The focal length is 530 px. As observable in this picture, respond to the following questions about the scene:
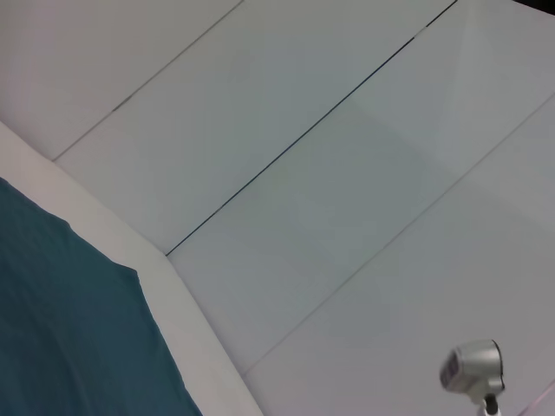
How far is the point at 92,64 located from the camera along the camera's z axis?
3.105ft

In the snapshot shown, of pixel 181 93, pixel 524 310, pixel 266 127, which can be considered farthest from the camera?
pixel 266 127

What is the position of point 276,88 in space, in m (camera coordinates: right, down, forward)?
(0.009, -0.275, 1.183)

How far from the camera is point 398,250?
3.462 ft

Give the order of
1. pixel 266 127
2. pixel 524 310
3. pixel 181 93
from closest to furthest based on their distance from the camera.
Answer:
pixel 524 310, pixel 181 93, pixel 266 127

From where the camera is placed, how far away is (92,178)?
3.497ft

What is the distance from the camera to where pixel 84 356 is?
520 millimetres

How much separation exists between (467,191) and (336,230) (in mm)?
275

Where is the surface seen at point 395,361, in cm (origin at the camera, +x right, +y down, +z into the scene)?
(21.9, 26.9, 95.0)

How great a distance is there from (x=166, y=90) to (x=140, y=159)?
0.155 metres

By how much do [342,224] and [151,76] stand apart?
0.493 metres

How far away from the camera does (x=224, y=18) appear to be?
40.52 inches

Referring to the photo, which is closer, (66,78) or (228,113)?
(66,78)

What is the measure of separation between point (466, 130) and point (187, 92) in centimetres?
58.8

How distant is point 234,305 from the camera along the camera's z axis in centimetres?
114.5

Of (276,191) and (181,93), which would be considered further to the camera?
(276,191)

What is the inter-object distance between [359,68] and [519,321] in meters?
0.681

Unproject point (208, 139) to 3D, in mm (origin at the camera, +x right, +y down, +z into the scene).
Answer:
(-140, -158, 1165)

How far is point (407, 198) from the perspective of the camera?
3.619 ft

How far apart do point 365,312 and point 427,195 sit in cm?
27.6

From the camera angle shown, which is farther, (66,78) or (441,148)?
(441,148)

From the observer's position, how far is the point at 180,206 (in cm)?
122.8

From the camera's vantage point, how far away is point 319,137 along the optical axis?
1.275m
